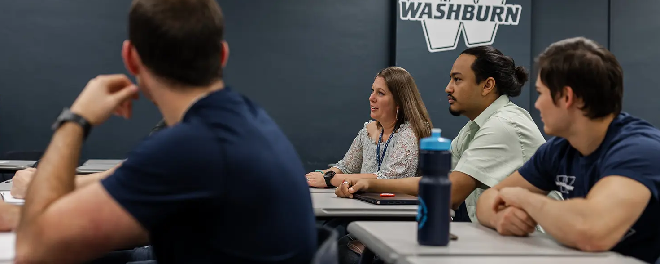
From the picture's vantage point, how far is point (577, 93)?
1.55m

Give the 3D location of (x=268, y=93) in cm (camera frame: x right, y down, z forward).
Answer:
(-54, -34, 529)

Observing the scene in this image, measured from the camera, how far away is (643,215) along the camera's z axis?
148 centimetres

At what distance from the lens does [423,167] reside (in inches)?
53.7

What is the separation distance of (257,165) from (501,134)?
149cm

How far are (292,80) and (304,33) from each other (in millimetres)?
424

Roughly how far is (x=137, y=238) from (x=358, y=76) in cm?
453

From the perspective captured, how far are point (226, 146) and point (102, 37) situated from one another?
443 centimetres

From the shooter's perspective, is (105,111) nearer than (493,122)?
Yes

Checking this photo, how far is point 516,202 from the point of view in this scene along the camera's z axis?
5.23 ft

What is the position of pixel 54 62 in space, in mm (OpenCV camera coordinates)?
(-2232, -564, 4930)

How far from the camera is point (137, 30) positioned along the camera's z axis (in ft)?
3.64

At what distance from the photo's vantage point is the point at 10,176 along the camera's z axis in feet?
14.2

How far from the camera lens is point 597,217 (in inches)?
53.8

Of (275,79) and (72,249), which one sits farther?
(275,79)

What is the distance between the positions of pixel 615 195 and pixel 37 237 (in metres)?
1.19

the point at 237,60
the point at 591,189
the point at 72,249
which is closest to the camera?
the point at 72,249

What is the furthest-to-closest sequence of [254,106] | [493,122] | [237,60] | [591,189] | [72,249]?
[237,60]
[493,122]
[591,189]
[254,106]
[72,249]

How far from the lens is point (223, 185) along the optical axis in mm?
999

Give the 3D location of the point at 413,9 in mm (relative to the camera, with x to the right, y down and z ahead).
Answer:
(726, -1056, 5261)

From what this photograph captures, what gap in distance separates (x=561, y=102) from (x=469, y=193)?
765mm

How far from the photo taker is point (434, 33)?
5.26 meters

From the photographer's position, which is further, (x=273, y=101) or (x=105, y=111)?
(x=273, y=101)
